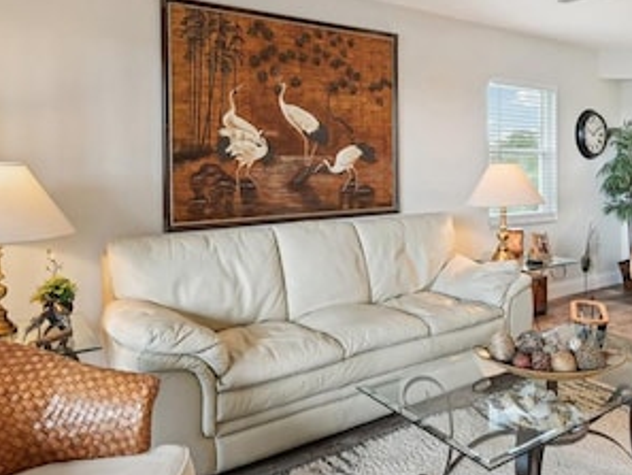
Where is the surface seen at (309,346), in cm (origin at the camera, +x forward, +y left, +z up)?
(265, 1, -47)

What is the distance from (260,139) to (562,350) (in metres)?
2.15

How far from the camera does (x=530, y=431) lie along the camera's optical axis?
186cm

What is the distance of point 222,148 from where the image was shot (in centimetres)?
336

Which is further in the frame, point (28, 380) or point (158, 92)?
point (158, 92)

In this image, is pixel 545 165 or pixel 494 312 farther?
pixel 545 165

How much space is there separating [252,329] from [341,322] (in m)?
0.44

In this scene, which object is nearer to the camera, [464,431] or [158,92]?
[464,431]

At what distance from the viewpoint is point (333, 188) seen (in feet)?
12.3

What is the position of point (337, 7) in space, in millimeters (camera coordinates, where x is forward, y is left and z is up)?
(3697, -150, 1558)

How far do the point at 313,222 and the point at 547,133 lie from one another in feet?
9.19

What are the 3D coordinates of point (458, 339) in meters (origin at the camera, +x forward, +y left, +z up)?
(3.06, -0.78, -0.54)

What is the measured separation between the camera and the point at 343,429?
2.79m

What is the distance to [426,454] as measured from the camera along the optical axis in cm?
254

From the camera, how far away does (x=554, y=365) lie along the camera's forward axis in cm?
198

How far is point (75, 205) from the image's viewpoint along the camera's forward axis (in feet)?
10.0

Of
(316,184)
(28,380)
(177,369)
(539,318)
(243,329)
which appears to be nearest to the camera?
(28,380)

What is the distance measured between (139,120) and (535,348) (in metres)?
2.30

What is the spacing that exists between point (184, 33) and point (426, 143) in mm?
1924

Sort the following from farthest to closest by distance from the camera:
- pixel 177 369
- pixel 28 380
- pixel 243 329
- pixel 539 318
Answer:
pixel 539 318 > pixel 243 329 > pixel 177 369 > pixel 28 380

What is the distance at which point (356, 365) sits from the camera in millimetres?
2727

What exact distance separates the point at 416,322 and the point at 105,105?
1.95 meters

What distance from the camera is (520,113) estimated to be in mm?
4826
